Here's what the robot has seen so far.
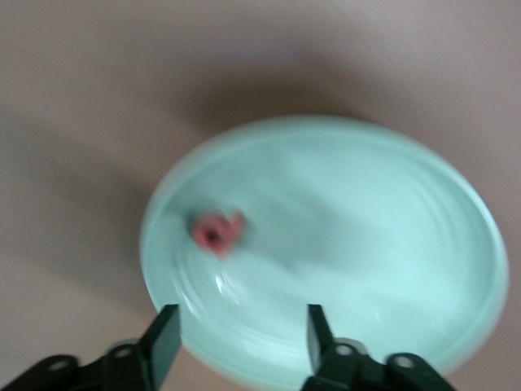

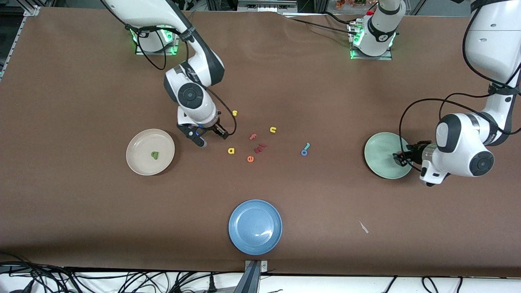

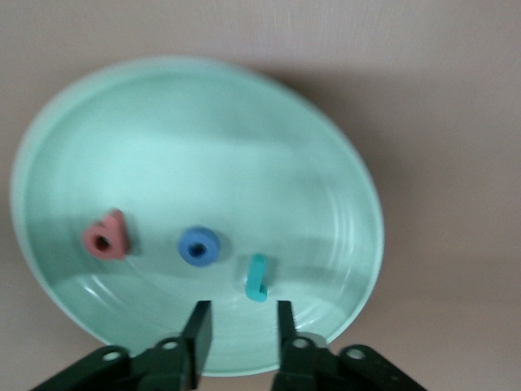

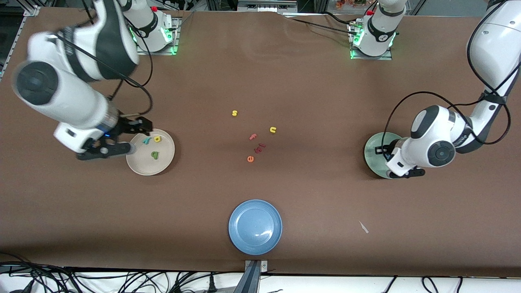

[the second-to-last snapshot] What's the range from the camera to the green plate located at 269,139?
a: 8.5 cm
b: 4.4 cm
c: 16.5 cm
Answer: c
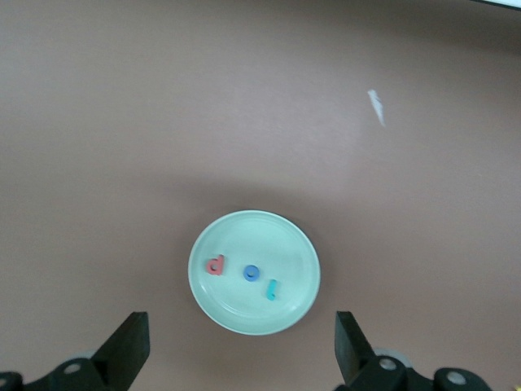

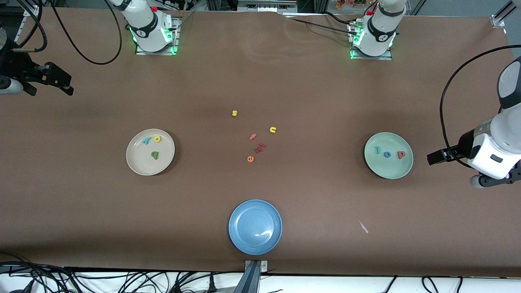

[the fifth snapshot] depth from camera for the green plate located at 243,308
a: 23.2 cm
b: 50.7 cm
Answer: b
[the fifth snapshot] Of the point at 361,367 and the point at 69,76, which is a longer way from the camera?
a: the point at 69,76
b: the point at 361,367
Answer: a
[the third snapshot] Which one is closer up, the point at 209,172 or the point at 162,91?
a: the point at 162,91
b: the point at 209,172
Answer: a
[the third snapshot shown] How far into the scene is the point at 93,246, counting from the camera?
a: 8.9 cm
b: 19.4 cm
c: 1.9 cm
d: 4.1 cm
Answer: b
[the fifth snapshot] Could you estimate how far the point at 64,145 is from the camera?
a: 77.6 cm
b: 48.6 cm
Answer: b
